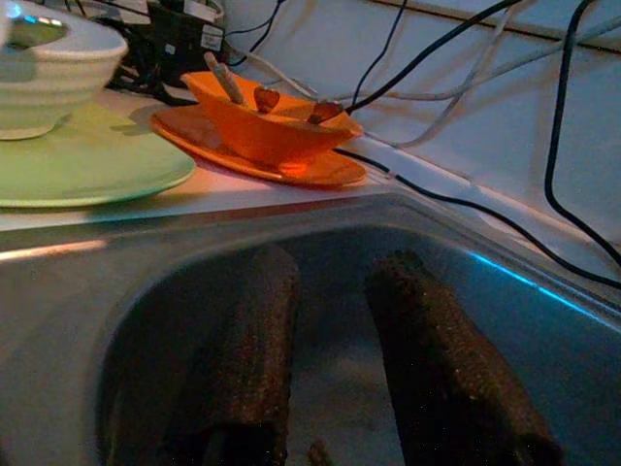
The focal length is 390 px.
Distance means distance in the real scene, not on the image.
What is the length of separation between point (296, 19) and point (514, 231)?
43.2cm

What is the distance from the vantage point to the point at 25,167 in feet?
0.720

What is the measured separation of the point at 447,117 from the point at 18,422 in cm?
47.2

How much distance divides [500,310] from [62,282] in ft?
1.135

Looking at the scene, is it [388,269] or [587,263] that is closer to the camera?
[388,269]

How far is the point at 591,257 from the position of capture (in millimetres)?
382

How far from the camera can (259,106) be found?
1.019 feet

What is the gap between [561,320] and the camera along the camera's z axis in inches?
13.08

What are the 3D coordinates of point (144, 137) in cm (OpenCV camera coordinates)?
(-13.6, -7.6, 31.8)

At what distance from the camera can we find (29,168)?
0.722 feet

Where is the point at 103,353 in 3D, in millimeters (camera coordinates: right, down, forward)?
(-74, 44, 139)

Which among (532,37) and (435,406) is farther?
(532,37)

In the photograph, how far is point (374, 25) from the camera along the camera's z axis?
497mm

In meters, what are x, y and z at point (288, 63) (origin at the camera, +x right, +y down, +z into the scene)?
(-0.033, -0.260, 0.605)

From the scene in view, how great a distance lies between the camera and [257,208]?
297 mm

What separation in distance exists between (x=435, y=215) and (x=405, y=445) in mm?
368

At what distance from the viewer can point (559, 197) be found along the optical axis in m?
0.398

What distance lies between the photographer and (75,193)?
0.662 ft

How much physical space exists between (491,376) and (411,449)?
2.1 centimetres

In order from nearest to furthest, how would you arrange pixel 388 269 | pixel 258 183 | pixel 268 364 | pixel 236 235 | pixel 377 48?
pixel 268 364 < pixel 388 269 < pixel 236 235 < pixel 258 183 < pixel 377 48

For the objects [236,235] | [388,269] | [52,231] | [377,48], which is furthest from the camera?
[377,48]

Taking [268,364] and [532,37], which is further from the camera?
[532,37]

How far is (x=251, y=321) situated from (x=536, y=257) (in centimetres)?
40.6
